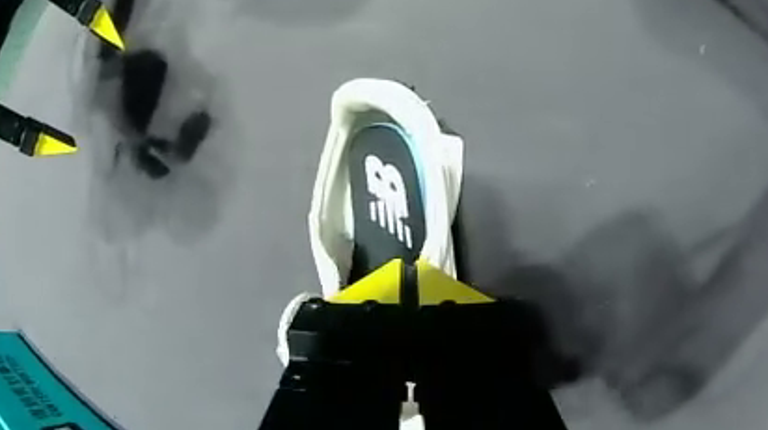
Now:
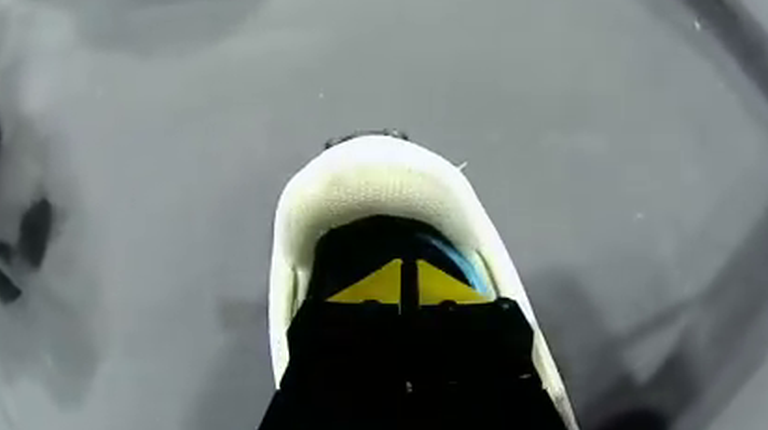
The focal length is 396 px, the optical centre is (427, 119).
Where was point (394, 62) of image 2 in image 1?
[441, 49]
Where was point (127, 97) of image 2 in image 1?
[268, 49]
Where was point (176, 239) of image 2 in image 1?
[285, 136]
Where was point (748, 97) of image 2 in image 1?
[743, 119]
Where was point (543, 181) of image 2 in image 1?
[520, 141]
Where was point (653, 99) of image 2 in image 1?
[634, 102]
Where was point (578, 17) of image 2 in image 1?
[587, 31]
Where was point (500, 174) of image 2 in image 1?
[491, 130]
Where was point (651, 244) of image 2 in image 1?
[596, 209]
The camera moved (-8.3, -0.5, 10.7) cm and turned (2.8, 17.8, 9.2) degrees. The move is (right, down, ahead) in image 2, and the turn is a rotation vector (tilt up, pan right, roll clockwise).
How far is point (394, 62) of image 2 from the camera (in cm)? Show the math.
Match in image 1: (441, 49)
Lens distortion: small
With the camera's turn undone = (441, 49) rotated by (-2.8, -17.8, -9.2) degrees = (306, 75)
Shift in x = 306 - 394 = -88 px
Pixels from centre = 306 - 427 = -121 px
Depth = (focal length * move right - pixels from centre * move ahead) / shift = (396 * (-8.3) - (-121) * 10.7) / (-88) = (-3286.8 - (-1294.7)) / (-88) = -1992.1 / (-88) = 22.6 cm
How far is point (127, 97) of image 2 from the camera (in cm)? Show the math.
Match in image 1: (268, 49)
Lens distortion: too large to triangulate
Depth by eye ≈ 19.2 cm
